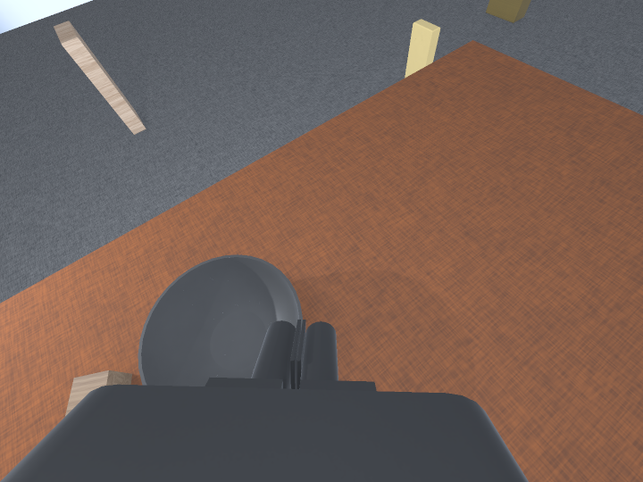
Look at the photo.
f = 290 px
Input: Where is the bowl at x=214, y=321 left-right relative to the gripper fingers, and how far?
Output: left: 0.113 m
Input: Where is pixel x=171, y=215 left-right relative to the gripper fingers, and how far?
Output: left: 0.210 m
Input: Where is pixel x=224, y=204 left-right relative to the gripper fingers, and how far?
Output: left: 0.135 m
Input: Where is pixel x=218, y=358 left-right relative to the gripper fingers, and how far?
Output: left: 0.102 m
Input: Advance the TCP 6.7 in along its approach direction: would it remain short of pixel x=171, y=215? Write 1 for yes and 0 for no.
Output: 1
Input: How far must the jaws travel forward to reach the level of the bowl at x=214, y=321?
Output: approx. 0.167 m
